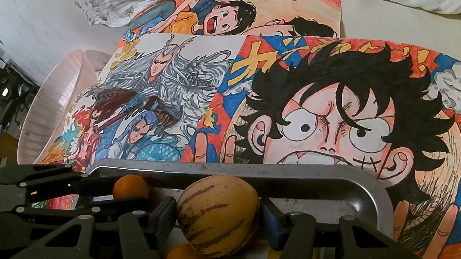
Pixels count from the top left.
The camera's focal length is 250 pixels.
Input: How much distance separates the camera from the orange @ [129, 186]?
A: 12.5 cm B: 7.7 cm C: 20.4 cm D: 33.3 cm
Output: C
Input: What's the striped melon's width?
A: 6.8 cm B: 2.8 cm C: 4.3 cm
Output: C
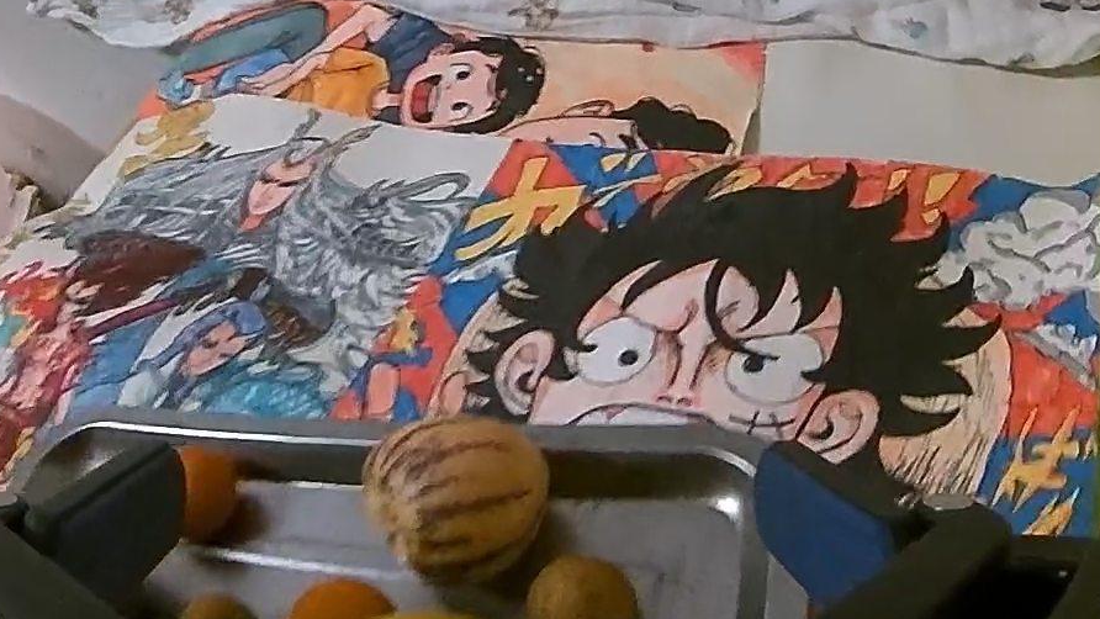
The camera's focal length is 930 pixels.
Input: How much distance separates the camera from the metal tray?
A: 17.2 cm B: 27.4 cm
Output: B
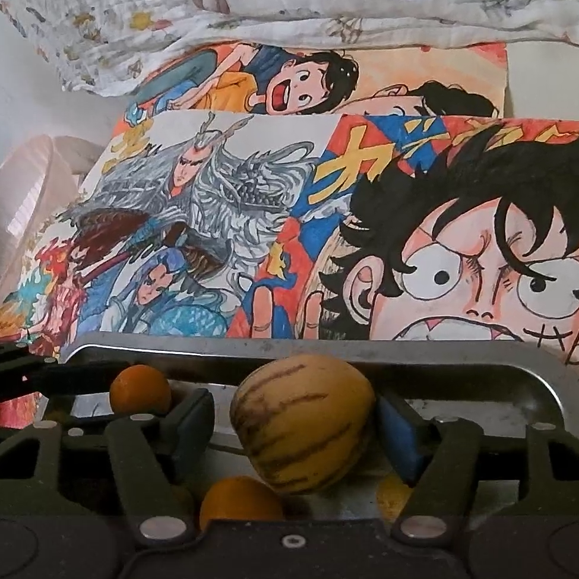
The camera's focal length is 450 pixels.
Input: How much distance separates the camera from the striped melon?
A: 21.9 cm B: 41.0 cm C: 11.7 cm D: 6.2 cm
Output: C
